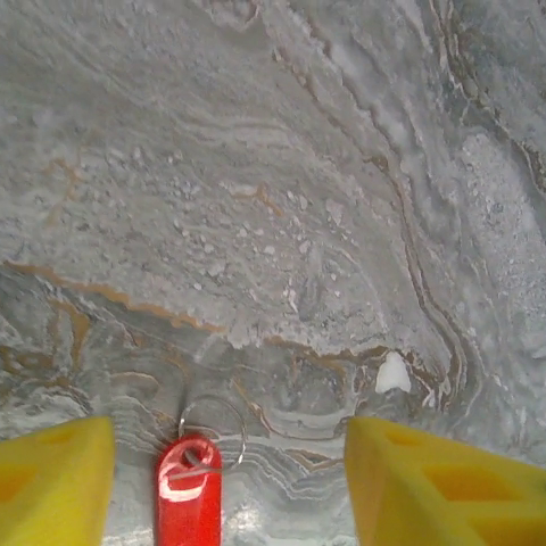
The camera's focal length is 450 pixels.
What is the separation between the fingertips and the little red plastic tag seen at x=189, y=496, in centimetres?

6.4

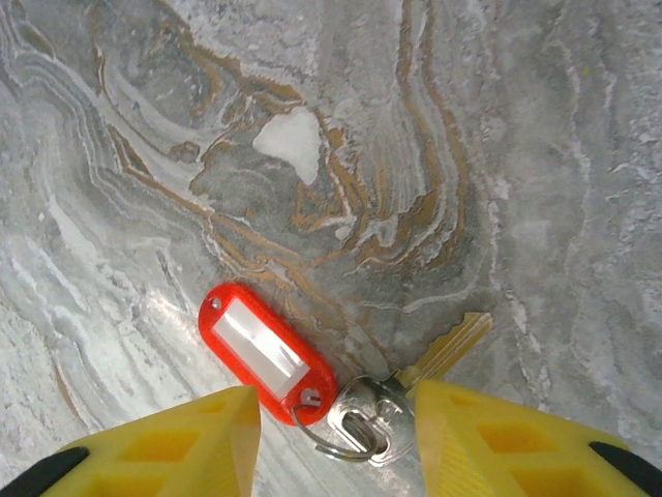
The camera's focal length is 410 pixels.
What is the separation between the fingertips and the key seen at x=447, y=351, in centimetres?

3.4

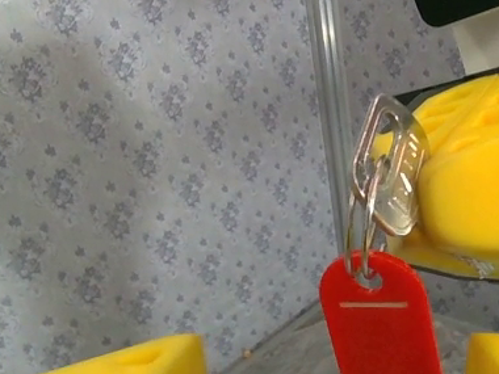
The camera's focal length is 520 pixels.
What is the separation between the fingertips and the keys seen at x=385, y=166, in centimetres?

3.7

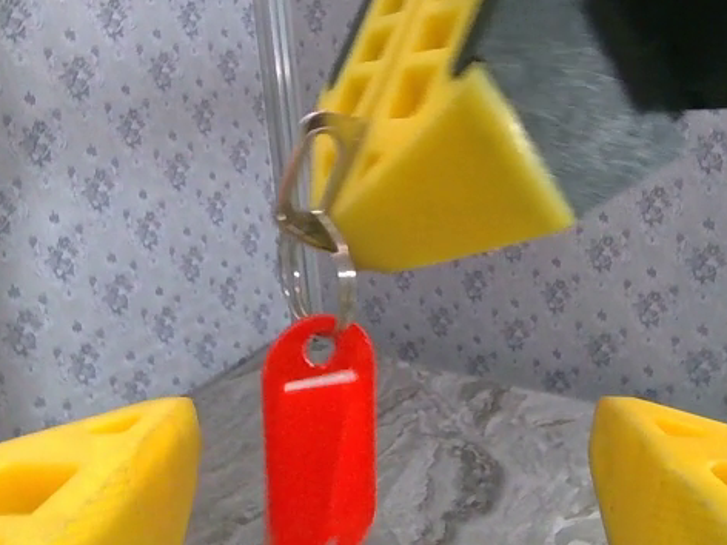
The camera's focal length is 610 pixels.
What is the separation between the fingertips and the red plastic tag seen at x=321, y=438, in centimetres?

1.6

